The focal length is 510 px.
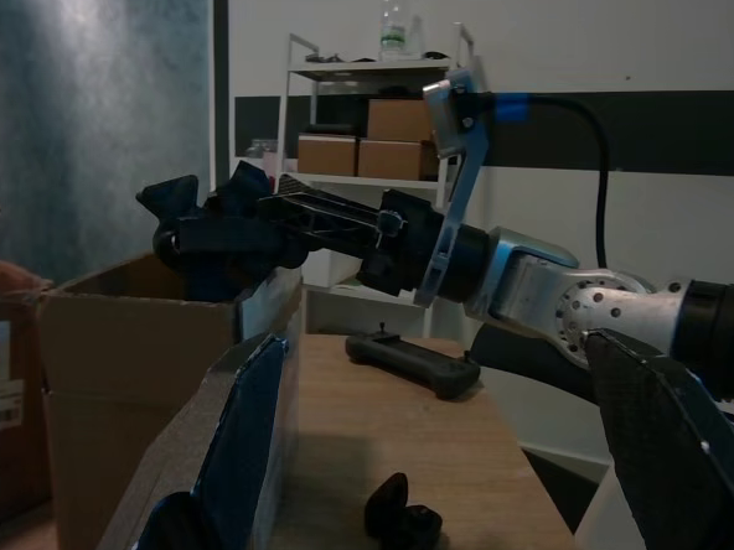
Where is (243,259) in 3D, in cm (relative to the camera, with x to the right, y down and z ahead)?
(-7.3, -0.9, 30.0)

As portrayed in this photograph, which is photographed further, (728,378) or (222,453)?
(728,378)

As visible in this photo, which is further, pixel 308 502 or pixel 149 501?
pixel 308 502

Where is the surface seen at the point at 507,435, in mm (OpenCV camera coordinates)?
(153, 175, 540)

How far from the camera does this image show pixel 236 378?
3.31 inches

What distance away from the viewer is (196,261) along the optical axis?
30.0cm

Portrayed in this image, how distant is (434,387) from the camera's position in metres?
0.638

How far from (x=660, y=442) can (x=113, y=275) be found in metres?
0.358

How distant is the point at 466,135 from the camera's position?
277mm

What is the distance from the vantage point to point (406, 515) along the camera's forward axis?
1.233 ft

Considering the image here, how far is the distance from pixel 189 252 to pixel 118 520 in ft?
0.801

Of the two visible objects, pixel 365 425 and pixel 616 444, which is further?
pixel 365 425

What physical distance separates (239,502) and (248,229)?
0.231 metres

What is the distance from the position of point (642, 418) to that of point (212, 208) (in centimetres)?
26.7

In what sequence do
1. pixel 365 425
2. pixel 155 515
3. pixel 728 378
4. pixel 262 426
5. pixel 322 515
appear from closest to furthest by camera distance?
pixel 155 515 → pixel 262 426 → pixel 728 378 → pixel 322 515 → pixel 365 425

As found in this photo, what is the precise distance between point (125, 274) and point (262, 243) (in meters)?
0.138

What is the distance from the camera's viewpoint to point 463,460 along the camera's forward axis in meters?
0.487

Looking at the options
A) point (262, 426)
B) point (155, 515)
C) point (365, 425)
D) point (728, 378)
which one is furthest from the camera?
point (365, 425)

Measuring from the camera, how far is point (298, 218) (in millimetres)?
299

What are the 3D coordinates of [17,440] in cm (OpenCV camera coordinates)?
(-27.9, 13.2, 40.6)

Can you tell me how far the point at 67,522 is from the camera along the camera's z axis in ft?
1.011

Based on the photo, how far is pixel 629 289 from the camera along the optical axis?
26.9cm

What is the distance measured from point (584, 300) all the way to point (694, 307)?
5.3cm
